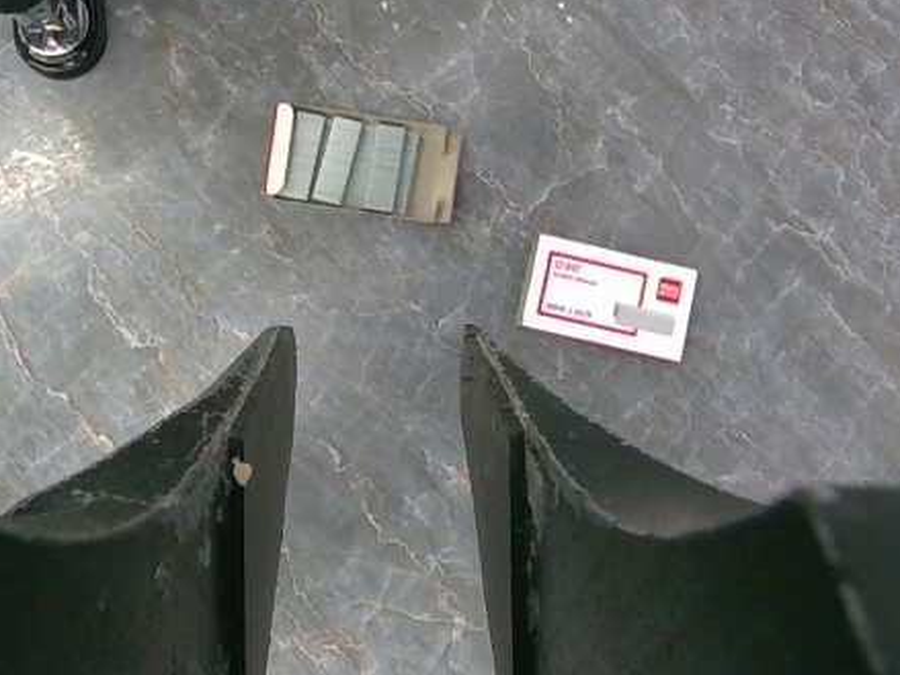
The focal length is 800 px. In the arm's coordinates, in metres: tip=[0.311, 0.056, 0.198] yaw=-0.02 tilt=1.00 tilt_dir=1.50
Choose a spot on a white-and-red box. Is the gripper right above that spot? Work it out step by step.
White-and-red box: pixel (589, 292)
Spot straight below the gripper: (344, 347)
Error right in the image ≈ 0.101 m
Error up in the image ≈ 0.022 m
Image right, in the arm's axes = (cos(yaw), sin(yaw)) = (cos(-0.02), sin(-0.02)) = (1.000, -0.020)
Image up, in the arm's axes = (-sin(yaw), cos(yaw)) = (0.020, 1.000)
Move = error right × image right + error up × image up = 0.101 × (1.000, -0.020) + 0.022 × (0.020, 1.000) = (0.101, 0.020) m
New position = tip + move = (0.311, 0.056) + (0.101, 0.020) = (0.412, 0.076) m
Length of the move = √(0.101² + 0.020²) = 0.103 m
Lined up (within 0.02 m)? 0.103 ≥ 0.02, so no
